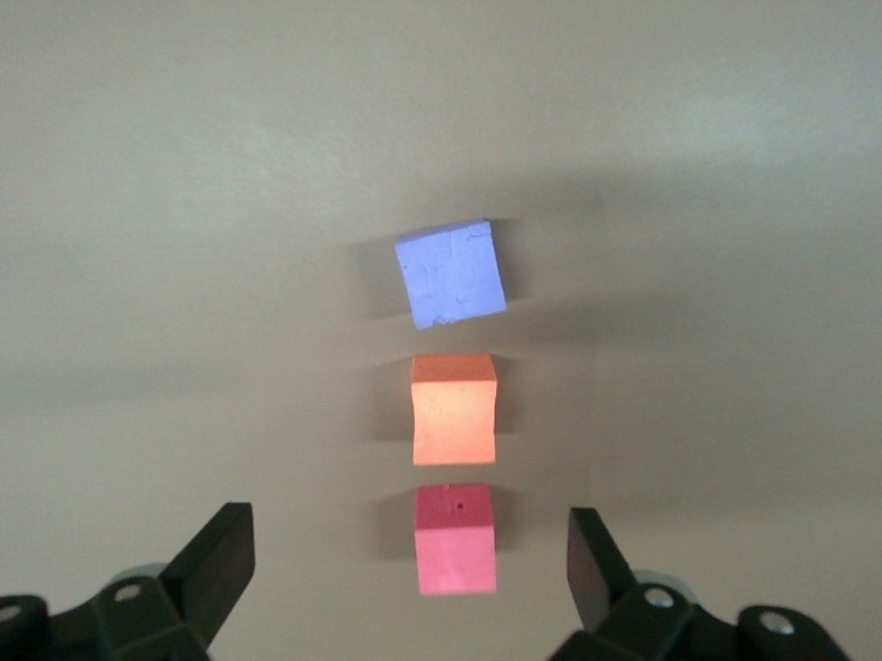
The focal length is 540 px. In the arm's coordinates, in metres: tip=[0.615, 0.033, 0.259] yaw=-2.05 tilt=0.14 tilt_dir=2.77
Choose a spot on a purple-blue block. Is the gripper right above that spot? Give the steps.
Purple-blue block: at (448, 262)
Where the gripper would land: (426, 338)
Error right in the picture ≈ 0.016 m
Error up in the picture ≈ 0.066 m
Picture right, in the arm's axes = (cos(yaw), sin(yaw)) = (cos(-2.05), sin(-2.05)) = (-0.461, -0.887)
Picture up, in the arm's axes = (-sin(yaw), cos(yaw)) = (0.887, -0.461)
Move = error right × picture right + error up × picture up = 0.016 × (-0.461, -0.887) + 0.066 × (0.887, -0.461) = (0.051, -0.045) m
Target = tip + move = (0.615, 0.033) + (0.051, -0.045) = (0.666, -0.012) m
Length of the move = √(0.051² + (-0.045)²) = 0.068 m
Lined up (within 0.02 m)? 0.068 ≥ 0.02, so no
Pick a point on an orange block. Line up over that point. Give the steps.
Orange block: at (451, 386)
Where the gripper would land: (426, 338)
Error right in the picture ≈ 0.017 m
Error up in the picture ≈ -0.020 m
Picture right, in the arm's axes = (cos(yaw), sin(yaw)) = (cos(-2.05), sin(-2.05)) = (-0.461, -0.887)
Picture up, in the arm's axes = (-sin(yaw), cos(yaw)) = (0.887, -0.461)
Move = error right × picture right + error up × picture up = 0.017 × (-0.461, -0.887) + (-0.020) × (0.887, -0.461) = (-0.026, -0.006) m
Target = tip + move = (0.615, 0.033) + (-0.026, -0.006) = (0.589, 0.027) m
Length of the move = √((-0.026)² + (-0.006)²) = 0.027 m
Lined up before moving (within 0.02 m)? 0.027 ≥ 0.02, so no
